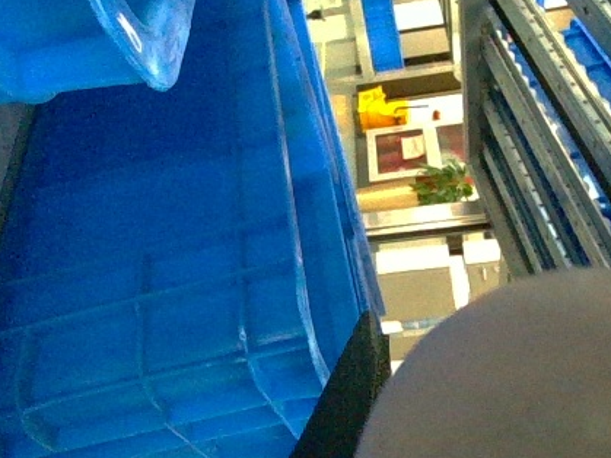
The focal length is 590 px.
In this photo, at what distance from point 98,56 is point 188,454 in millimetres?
259

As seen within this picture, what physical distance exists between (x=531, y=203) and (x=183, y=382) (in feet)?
2.906

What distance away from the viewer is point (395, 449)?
2.84 inches

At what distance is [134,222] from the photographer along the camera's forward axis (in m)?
0.320

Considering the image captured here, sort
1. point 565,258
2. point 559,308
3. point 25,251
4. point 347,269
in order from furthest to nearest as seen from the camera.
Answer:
point 565,258 > point 347,269 > point 25,251 > point 559,308

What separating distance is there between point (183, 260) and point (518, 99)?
0.843 m

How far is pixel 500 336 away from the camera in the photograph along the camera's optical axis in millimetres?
75

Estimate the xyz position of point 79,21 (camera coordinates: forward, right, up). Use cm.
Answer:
(12.4, -4.6, 4.3)

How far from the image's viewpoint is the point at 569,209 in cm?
85.3

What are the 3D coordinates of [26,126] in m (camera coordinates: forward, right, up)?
(0.365, -0.165, 0.062)

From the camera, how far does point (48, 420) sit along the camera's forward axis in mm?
287

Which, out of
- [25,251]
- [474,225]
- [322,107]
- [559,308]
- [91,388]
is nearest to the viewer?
[559,308]

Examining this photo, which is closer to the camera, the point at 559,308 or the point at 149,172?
the point at 559,308

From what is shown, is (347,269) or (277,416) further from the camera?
(347,269)

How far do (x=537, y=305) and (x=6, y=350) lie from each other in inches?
10.93

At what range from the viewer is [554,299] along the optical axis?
0.075 m

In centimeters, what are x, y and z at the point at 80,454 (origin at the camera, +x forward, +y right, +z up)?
(30.6, -10.9, -11.0)

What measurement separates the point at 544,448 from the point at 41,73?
0.121 meters

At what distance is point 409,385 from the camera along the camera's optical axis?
0.256ft

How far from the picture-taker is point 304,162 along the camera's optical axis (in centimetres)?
74.3

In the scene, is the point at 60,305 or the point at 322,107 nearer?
the point at 60,305

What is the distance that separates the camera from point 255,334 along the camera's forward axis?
0.265 meters
